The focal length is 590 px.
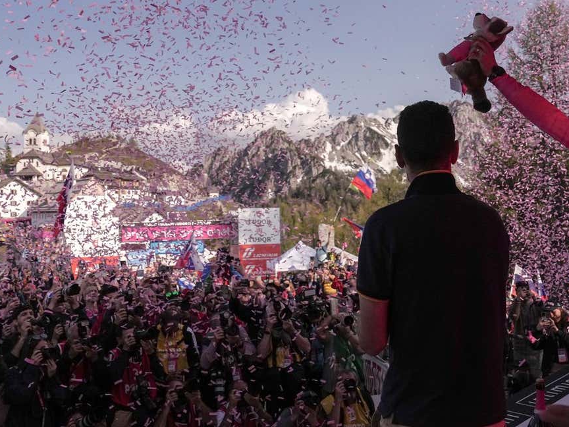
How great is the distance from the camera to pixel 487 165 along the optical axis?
24.4 metres

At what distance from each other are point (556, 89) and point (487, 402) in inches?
807

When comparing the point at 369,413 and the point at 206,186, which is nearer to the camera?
the point at 369,413

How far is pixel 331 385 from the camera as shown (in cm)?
644

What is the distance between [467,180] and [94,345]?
901 inches

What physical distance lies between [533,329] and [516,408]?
589cm

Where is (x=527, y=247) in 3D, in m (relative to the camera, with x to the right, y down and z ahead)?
(8.46, 1.18, 20.01)

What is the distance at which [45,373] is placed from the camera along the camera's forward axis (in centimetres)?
638

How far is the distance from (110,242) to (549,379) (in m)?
23.7

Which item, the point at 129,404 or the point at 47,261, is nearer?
the point at 129,404

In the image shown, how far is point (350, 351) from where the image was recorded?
6.93 meters

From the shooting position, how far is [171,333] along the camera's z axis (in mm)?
7707

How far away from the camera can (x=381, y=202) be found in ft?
214

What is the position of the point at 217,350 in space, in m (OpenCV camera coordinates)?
(-0.80, 1.63, 7.06)

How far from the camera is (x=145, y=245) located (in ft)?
82.4

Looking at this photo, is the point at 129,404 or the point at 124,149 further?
the point at 124,149

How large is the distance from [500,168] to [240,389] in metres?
20.4

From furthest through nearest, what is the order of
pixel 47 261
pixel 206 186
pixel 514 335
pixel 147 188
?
pixel 206 186 → pixel 147 188 → pixel 47 261 → pixel 514 335

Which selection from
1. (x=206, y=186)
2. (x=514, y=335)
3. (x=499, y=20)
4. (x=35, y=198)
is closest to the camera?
(x=499, y=20)

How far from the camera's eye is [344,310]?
8833 millimetres

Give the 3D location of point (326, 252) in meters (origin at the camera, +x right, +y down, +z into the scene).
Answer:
(1.76, 1.60, 24.24)

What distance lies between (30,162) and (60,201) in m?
63.9

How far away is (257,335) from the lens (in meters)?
7.73
